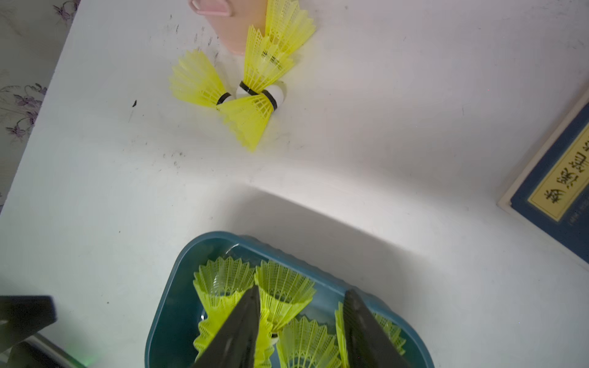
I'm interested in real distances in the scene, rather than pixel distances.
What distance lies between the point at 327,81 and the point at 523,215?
23.9cm

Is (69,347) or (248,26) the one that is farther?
(69,347)

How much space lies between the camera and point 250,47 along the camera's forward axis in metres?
0.229

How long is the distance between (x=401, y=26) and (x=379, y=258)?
0.257 meters

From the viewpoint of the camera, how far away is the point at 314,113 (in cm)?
25.6

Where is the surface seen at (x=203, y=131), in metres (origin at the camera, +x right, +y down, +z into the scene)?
(-0.125, -0.067, 0.283)

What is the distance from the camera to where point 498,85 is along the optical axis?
0.731 ft

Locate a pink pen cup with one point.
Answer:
[236, 31]

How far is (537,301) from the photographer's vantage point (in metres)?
0.197

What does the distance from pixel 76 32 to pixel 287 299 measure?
1.722 ft

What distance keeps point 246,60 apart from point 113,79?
24.6 cm

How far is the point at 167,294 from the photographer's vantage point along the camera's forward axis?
0.673ft

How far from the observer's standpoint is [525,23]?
225mm

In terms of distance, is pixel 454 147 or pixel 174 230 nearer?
pixel 454 147

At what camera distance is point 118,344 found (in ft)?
0.904

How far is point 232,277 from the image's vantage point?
23.6cm

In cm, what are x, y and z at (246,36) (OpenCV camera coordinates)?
(-5.8, -16.5, 24.8)

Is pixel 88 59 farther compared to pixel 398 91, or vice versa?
pixel 88 59

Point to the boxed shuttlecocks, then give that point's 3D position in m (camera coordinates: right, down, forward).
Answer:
(280, 289), at (-0.014, 0.100, 0.208)
